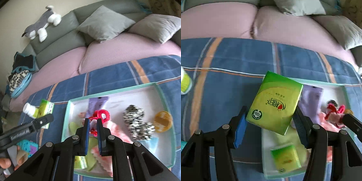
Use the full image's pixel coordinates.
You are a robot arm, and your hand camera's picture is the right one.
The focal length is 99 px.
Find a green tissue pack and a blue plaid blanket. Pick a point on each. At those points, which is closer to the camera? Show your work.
Green tissue pack: at (274, 100), depth ≈ 10.7 cm
Blue plaid blanket: at (231, 59), depth ≈ 26.4 cm
Depths: 10.7 < 26.4
Closer to the camera: green tissue pack
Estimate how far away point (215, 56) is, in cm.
25.6
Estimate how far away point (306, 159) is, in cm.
17.4
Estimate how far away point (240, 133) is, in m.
0.08
